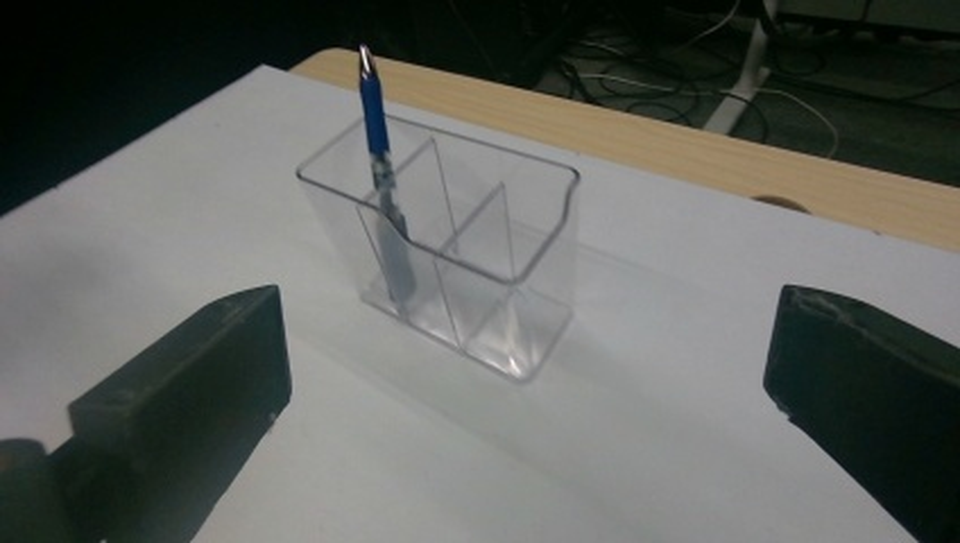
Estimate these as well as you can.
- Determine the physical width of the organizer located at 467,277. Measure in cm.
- Somewhere near 14.9 cm.
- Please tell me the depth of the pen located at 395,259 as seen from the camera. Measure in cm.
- Depth: 24.1 cm.
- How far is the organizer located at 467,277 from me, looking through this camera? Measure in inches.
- Somewhere near 8.2 in.
